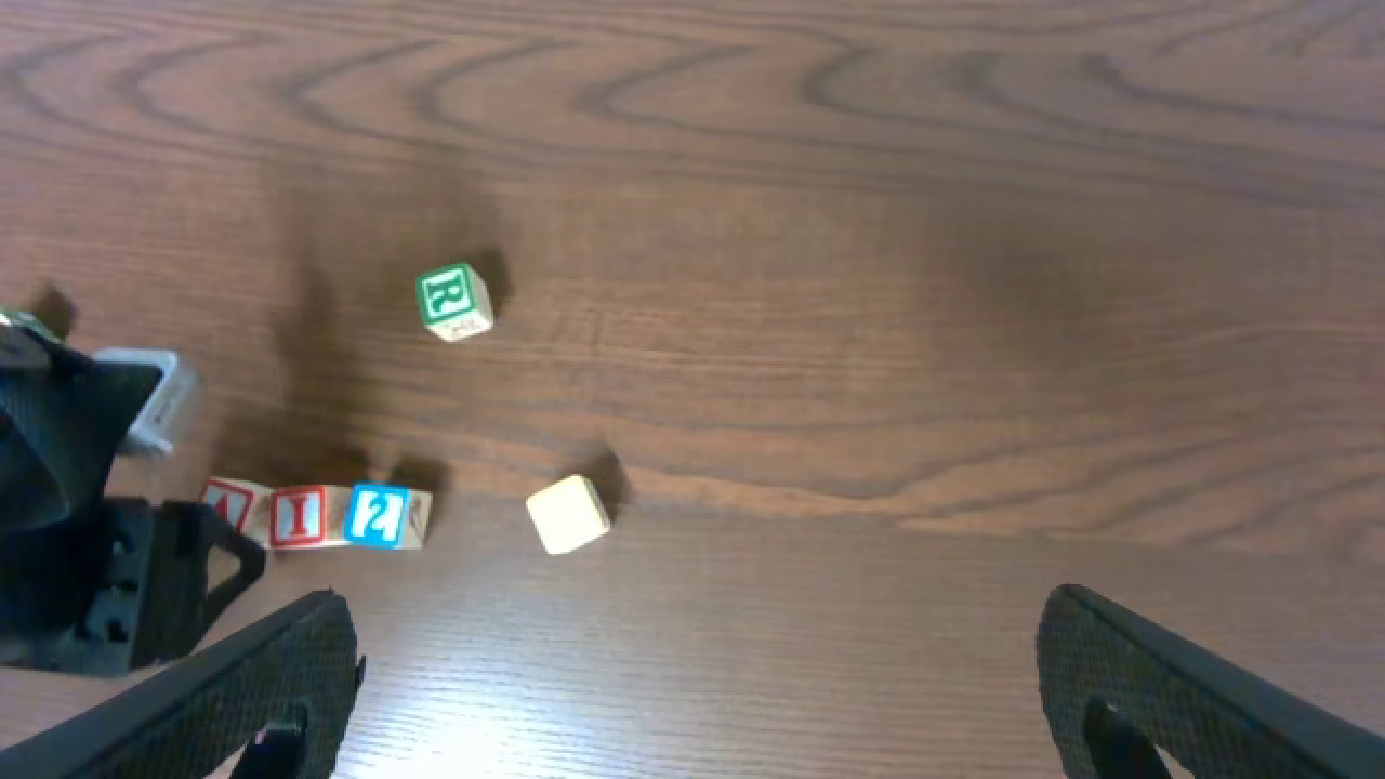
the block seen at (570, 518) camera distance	34.7 centimeters
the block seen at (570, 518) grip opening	3.3 centimeters
